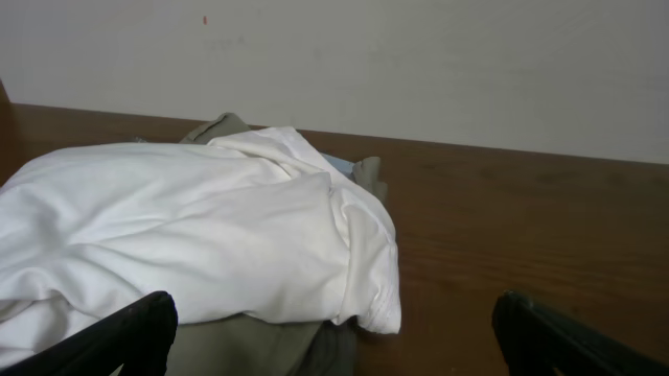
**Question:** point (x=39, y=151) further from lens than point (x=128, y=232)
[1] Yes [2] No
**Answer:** [1] Yes

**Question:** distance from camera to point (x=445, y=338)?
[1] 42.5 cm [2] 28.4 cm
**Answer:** [2] 28.4 cm

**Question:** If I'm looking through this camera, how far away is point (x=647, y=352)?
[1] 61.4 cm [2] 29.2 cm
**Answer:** [2] 29.2 cm

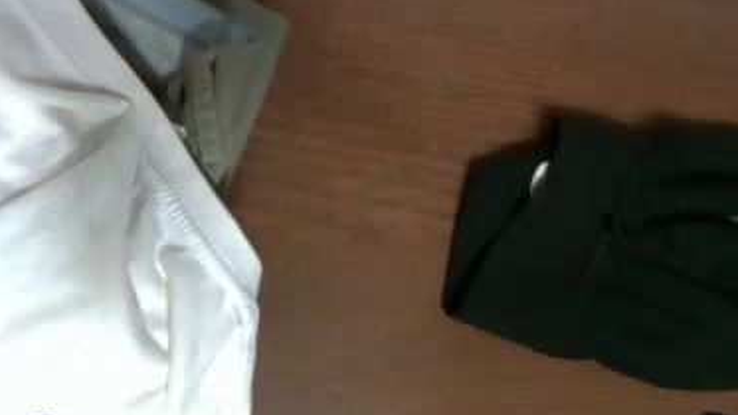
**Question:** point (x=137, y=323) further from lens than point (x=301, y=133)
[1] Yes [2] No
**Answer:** [2] No

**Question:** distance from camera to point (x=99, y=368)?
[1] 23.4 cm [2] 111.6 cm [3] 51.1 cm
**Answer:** [1] 23.4 cm

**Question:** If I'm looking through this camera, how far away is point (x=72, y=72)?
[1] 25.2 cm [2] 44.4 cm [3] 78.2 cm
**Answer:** [1] 25.2 cm

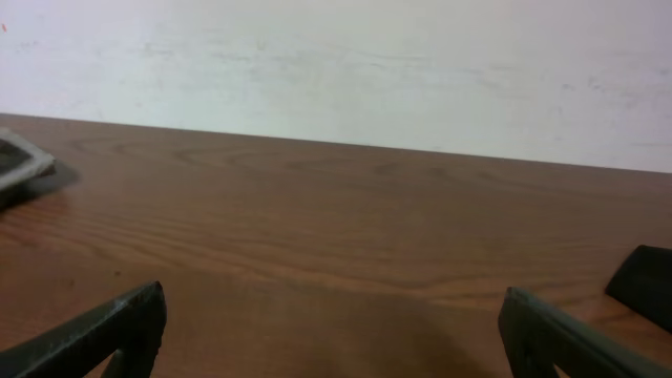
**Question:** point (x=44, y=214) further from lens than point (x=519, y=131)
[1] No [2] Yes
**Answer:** [1] No

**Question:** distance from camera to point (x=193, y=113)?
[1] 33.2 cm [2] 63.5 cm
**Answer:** [2] 63.5 cm

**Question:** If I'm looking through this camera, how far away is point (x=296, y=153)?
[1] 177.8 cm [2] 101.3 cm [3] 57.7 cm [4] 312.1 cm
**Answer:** [3] 57.7 cm

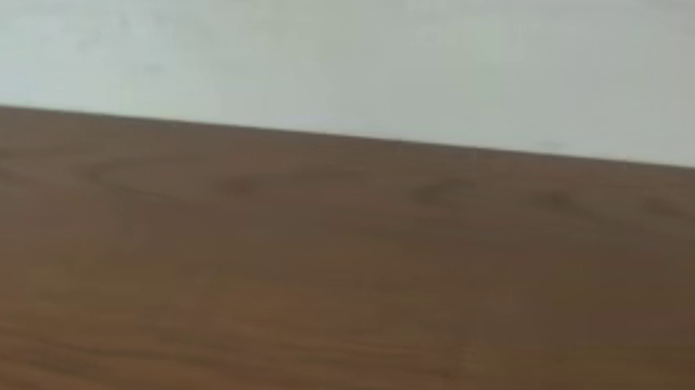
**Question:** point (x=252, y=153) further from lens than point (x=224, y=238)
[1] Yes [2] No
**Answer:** [1] Yes

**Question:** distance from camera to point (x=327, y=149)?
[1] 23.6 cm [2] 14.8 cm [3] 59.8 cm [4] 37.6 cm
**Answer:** [3] 59.8 cm

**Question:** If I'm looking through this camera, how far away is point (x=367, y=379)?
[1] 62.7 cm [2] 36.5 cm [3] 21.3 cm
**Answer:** [2] 36.5 cm

